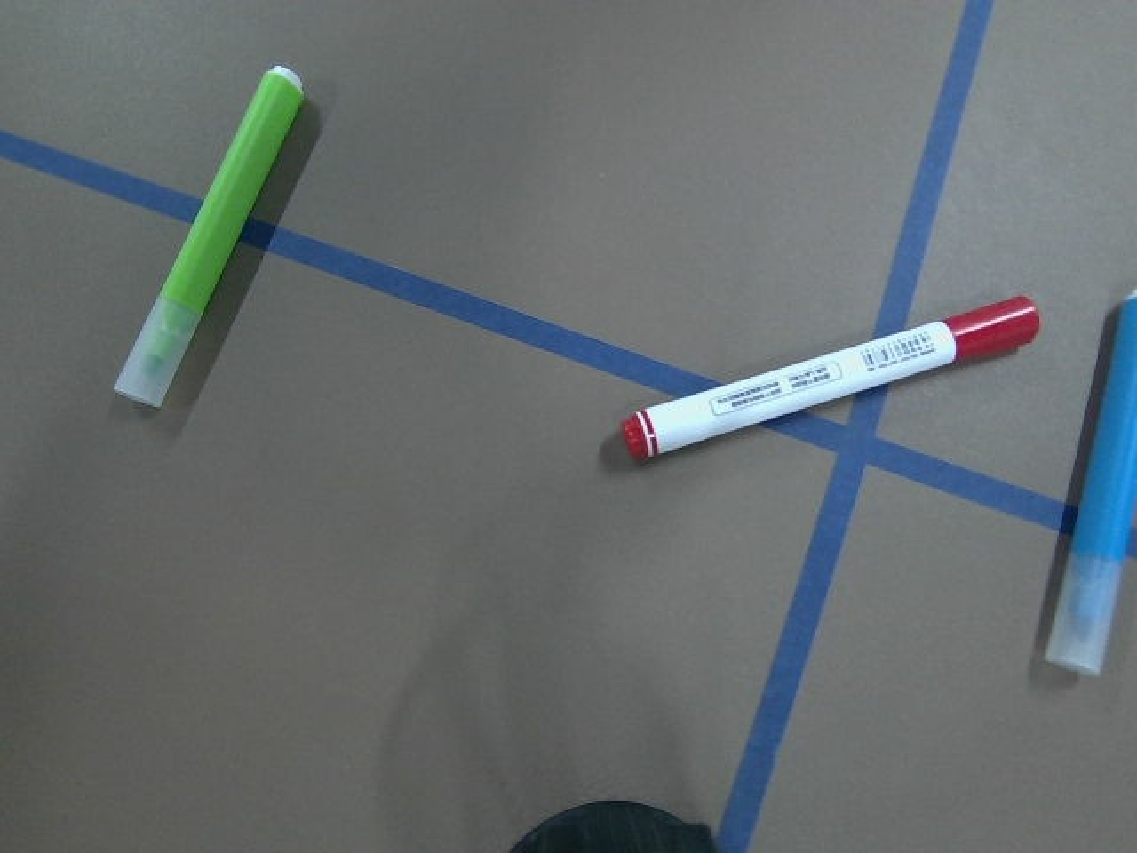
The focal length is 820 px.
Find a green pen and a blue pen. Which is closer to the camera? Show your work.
Green pen: pixel (215, 231), depth: about 29.0 cm
Blue pen: pixel (1079, 631), depth: about 25.7 cm
Depths: 25.7 < 29.0
Closer to the camera: blue pen
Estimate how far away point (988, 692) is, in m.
0.261
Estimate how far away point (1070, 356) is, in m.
0.287
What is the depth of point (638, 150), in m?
0.307
